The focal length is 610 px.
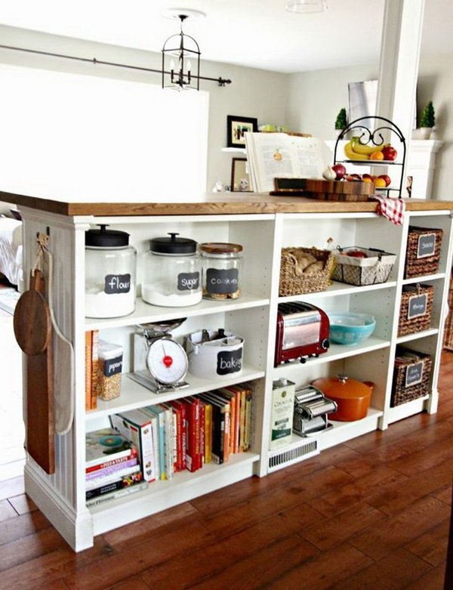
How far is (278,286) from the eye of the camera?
2406 millimetres

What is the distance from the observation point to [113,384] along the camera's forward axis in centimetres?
209

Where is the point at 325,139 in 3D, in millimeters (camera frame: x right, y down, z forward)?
(1170, -1833, 7242)

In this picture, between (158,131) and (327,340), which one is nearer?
(327,340)

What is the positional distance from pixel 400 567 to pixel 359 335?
110cm

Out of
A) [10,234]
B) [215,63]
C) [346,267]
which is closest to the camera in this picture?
[346,267]

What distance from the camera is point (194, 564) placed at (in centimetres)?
196

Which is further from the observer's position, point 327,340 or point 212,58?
point 212,58

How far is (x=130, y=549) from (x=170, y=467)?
13.1 inches

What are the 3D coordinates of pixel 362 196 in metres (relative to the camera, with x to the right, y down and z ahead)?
(0.59, -0.43, 2.66)

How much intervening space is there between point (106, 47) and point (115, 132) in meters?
0.89

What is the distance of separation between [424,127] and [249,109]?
7.96 feet

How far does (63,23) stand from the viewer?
216 inches

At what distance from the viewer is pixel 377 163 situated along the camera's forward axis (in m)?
2.90

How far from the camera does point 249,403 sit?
98.1 inches

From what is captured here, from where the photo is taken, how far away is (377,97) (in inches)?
127

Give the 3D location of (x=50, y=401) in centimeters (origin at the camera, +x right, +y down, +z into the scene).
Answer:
(-57, 35, 200)

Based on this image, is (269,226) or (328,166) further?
(328,166)

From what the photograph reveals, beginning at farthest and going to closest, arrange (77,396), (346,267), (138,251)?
1. (346,267)
2. (138,251)
3. (77,396)

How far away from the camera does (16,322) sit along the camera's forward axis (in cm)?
206

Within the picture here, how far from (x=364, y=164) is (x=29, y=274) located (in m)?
1.64

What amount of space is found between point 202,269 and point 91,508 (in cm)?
94

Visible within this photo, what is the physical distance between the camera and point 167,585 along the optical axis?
1.86 meters
